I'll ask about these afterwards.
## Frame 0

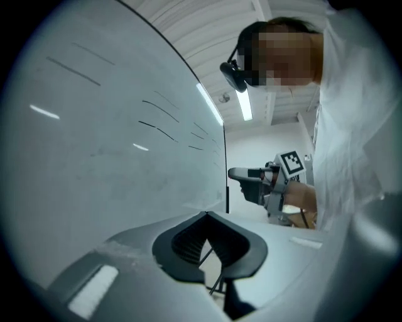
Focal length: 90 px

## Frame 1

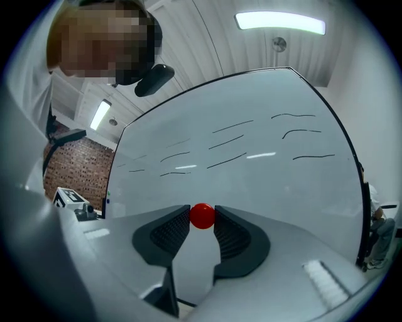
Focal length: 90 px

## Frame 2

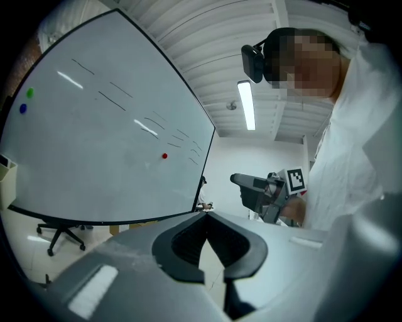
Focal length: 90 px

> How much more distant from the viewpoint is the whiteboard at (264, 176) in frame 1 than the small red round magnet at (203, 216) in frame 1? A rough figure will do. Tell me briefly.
Approximately 100 mm.
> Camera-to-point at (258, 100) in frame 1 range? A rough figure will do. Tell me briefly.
Roughly 281 mm from the viewpoint.
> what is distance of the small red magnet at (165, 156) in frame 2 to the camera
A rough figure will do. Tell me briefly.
I'd say 452 mm.
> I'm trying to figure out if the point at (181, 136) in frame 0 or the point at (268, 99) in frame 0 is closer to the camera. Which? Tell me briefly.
The closer one is the point at (181, 136) in frame 0.
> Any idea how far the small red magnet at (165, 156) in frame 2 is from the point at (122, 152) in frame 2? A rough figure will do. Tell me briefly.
Approximately 198 mm.
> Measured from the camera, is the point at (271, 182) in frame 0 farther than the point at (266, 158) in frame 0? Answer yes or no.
No
